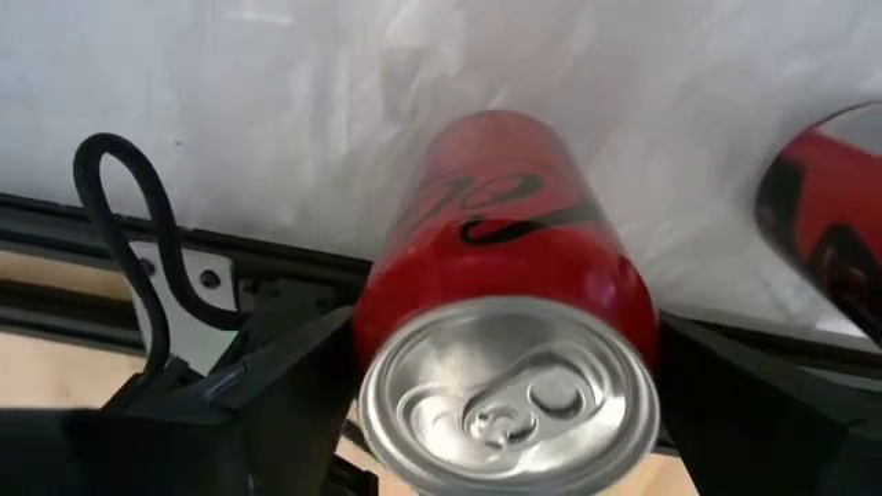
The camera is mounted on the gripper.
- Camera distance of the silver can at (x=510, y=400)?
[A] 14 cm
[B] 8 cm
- B
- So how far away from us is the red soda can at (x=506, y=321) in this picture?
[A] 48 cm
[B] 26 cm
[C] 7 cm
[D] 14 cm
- C
